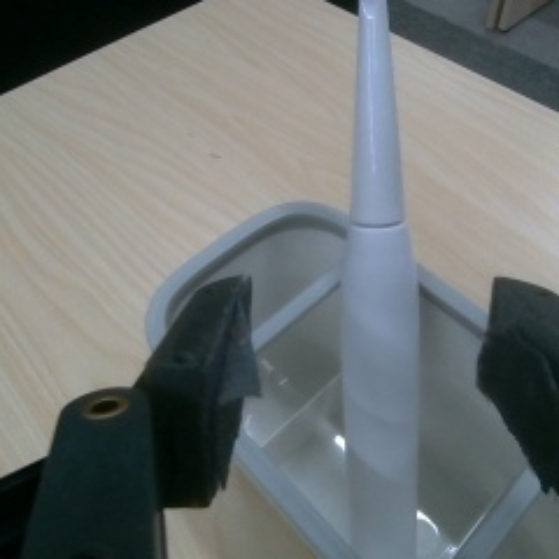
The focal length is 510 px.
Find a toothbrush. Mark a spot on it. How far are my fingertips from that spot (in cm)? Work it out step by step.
Where the fingertips would meet: pixel (362, 318), depth ≈ 11.2 cm
Toothbrush: pixel (380, 287), depth ≈ 12.7 cm
Forward = object depth − fingertip depth = 12.7 − 11.2 = 1.5 cm
Right of the fingertips ≈ 0.6 cm
Down from the fingertips ≈ -0.7 cm
Distance = √(forward² + right² + down²) = √(1.5² + 0.6² + (-0.7)²) = 1.8 cm
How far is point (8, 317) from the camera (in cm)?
28.8
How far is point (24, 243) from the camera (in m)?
0.319
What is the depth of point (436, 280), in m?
0.155
